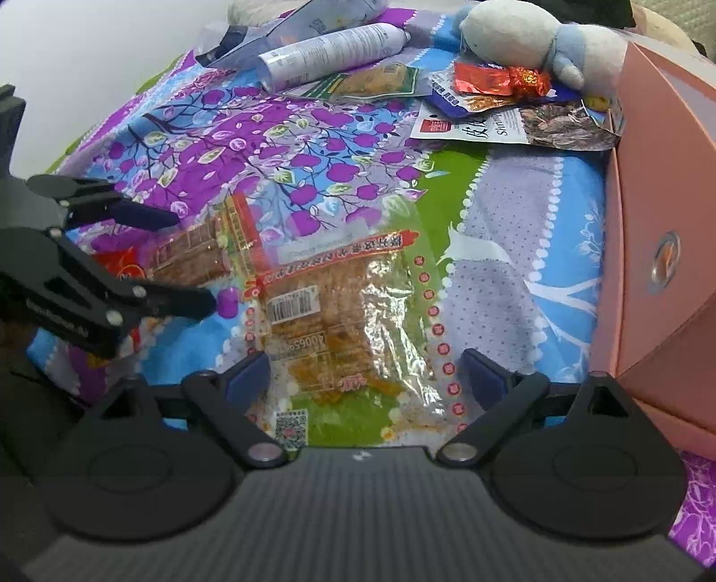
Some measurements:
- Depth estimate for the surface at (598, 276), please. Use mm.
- 169 mm.
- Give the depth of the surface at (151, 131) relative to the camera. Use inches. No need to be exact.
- 12 in.
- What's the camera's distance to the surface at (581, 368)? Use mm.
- 141 mm.
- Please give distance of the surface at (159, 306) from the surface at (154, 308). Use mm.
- 4 mm.
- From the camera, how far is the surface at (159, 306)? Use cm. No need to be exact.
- 14 cm.
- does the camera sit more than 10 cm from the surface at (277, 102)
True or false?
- True.
